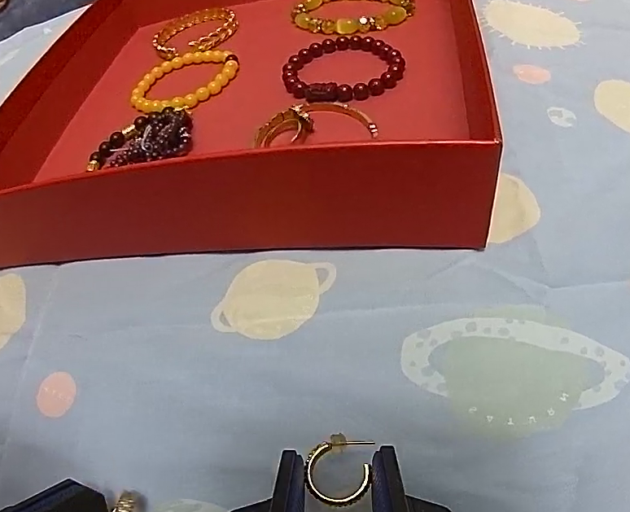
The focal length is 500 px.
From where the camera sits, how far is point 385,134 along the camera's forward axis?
0.725 ft

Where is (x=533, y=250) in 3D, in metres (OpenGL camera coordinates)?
(0.078, 0.004, -0.170)

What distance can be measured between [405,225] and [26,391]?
0.16 m

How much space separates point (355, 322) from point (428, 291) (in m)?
0.03

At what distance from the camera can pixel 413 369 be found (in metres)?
0.15

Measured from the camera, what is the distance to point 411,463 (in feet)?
0.44

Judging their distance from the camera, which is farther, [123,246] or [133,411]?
[123,246]

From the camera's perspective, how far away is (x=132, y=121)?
275mm

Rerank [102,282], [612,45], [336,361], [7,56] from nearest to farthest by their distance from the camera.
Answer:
[336,361], [102,282], [612,45], [7,56]

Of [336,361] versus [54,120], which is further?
[54,120]

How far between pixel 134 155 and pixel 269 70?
0.10 metres

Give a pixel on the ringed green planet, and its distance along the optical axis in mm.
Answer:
[517,374], 144 mm

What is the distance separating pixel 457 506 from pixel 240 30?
1.019 feet

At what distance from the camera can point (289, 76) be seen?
0.848ft

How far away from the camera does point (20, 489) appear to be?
0.15 meters

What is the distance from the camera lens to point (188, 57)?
0.30m

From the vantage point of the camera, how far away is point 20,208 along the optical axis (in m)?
0.18

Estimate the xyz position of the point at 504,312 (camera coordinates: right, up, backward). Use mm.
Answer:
(62, -18, -158)
